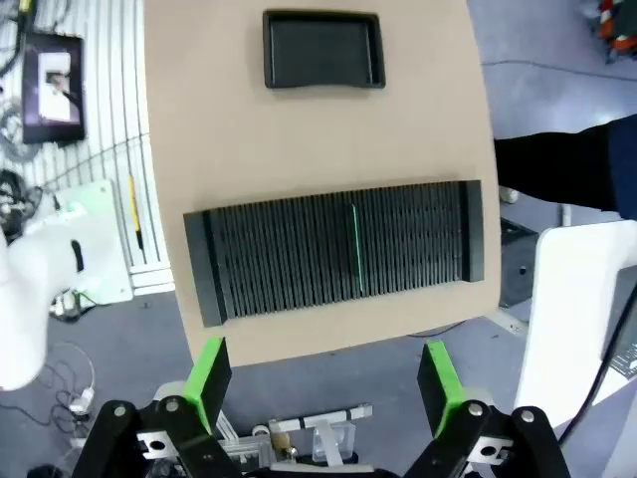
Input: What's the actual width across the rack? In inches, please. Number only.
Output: 6.9
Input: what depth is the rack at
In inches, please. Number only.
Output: 22.1
